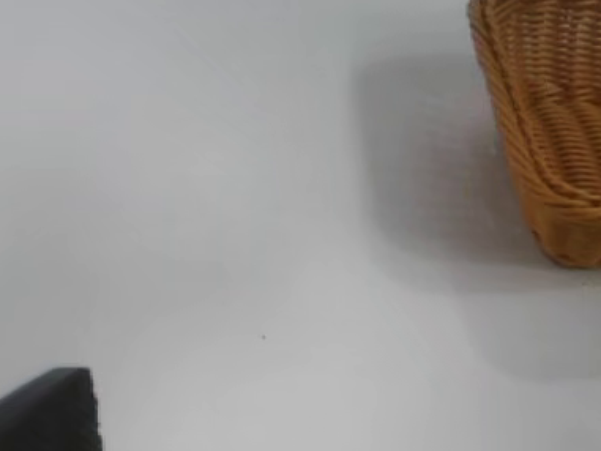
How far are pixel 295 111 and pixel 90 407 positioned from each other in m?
0.42

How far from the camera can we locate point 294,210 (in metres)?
0.48

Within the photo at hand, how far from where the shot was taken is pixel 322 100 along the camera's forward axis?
541 millimetres

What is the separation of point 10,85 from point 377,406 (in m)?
0.33

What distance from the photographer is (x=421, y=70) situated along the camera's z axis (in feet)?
1.84

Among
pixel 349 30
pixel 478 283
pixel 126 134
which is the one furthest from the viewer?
pixel 349 30

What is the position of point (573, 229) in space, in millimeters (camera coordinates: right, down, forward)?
(131, 2, 381)

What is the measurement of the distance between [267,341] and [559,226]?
0.16 m

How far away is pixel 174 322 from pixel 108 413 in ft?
0.19

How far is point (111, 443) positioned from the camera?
15.16 inches

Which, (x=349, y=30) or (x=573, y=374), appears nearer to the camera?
(x=573, y=374)

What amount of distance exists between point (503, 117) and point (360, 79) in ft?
0.51

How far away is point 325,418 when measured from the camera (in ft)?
1.28

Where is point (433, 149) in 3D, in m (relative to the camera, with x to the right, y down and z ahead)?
(0.083, -0.048, 0.509)

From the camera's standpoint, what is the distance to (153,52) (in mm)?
574

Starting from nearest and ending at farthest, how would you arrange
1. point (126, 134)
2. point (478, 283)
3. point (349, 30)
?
1. point (478, 283)
2. point (126, 134)
3. point (349, 30)

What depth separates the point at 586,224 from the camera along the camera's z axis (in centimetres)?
36.9

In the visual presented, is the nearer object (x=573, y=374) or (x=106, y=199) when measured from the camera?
(x=573, y=374)

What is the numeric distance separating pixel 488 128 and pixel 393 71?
81mm

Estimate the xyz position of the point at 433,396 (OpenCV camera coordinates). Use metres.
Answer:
(0.065, 0.085, 0.396)

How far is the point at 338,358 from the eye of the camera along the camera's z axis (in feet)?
1.35

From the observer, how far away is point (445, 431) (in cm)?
38.4

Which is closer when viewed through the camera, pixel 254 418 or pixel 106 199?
pixel 254 418
